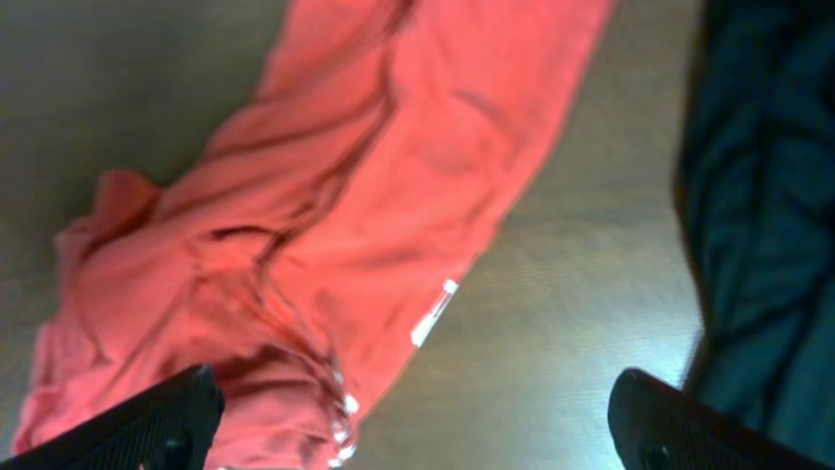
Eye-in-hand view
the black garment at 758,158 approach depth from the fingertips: 7 in
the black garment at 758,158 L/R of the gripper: Right
